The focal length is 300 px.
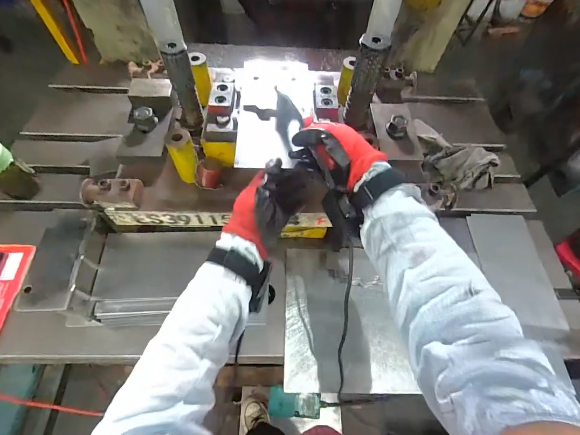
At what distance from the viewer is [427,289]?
289mm

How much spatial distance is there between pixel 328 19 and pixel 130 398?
236.3 cm

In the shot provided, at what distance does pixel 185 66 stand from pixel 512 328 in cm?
52.8

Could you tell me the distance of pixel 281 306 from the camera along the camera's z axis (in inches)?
22.46

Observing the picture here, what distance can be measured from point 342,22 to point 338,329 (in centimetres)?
213.3

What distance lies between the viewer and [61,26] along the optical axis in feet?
3.136

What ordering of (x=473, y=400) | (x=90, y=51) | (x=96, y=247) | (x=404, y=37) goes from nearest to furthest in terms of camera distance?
(x=473, y=400)
(x=96, y=247)
(x=404, y=37)
(x=90, y=51)

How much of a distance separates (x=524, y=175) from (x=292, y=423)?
7.601ft

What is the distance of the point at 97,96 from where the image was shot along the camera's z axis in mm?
916

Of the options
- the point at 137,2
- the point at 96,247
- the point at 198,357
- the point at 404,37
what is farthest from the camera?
the point at 404,37

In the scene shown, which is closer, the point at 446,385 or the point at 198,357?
the point at 446,385

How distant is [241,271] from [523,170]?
8.666ft

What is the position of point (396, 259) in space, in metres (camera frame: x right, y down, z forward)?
(0.113, 0.045, 0.317)

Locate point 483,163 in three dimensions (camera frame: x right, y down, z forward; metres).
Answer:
(0.439, -0.123, 0.682)

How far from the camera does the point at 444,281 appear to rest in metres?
0.284

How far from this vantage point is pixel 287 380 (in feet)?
1.665

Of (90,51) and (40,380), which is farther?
(40,380)

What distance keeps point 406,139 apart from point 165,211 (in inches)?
18.23

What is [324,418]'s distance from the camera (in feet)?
3.904

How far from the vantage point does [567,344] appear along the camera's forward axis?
0.566 metres

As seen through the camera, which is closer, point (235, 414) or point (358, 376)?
point (358, 376)

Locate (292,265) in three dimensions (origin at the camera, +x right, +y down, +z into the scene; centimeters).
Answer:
(0.6, 9.9, 61.5)

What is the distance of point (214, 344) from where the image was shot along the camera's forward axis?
12.03 inches
